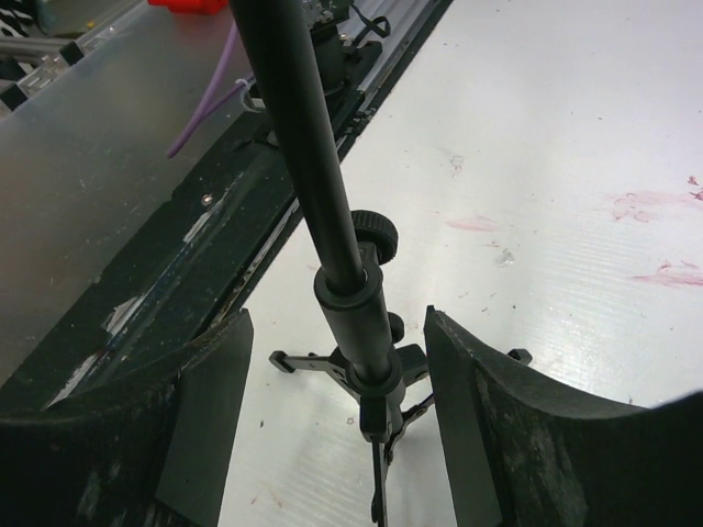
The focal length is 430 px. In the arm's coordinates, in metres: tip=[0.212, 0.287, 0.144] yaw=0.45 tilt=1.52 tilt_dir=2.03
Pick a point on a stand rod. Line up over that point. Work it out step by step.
Stand rod: pixel (271, 26)
Where the gripper would land: (336, 322)
Offset right in the image ≈ 0.011 m, ignoring height (the point only appears left of the landing spot because of the viewpoint)
Offset up in the image ≈ -0.005 m, ignoring height (the point only appears above the landing spot because of the viewpoint)
Image right, in the arm's axes = (cos(yaw), sin(yaw)) = (cos(0.45), sin(0.45)) = (0.900, 0.435)
Image up, in the arm's axes = (-sin(yaw), cos(yaw)) = (-0.435, 0.900)
Move = offset right · image right + offset up · image up = 0.011 · (0.900, 0.435) + (-0.005) · (-0.435, 0.900) = (0.012, 0.000) m
Goal = tip + move = (0.212, 0.287) + (0.012, 0.000) = (0.224, 0.287) m
Distance to move = √(0.012² + 0.000²) = 0.012 m
Lined up before moving (within 0.02 m)? 0.012 < 0.02, so yes
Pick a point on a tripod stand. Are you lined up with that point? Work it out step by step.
Tripod stand: pixel (355, 242)
Where the gripper would land: (336, 322)
Offset right in the image ≈ 0.014 m
Offset up in the image ≈ -0.003 m
Image right, in the arm's axes = (cos(yaw), sin(yaw)) = (cos(0.45), sin(0.45)) = (0.900, 0.435)
Image up, in the arm's axes = (-sin(yaw), cos(yaw)) = (-0.435, 0.900)
Move = offset right · image right + offset up · image up = 0.014 · (0.900, 0.435) + (-0.003) · (-0.435, 0.900) = (0.014, 0.003) m
Goal = tip + move = (0.212, 0.287) + (0.014, 0.003) = (0.226, 0.290) m
Distance to move = √(0.014² + 0.003²) = 0.014 m
Lined up (within 0.02 m)? 0.014 < 0.02, so yes
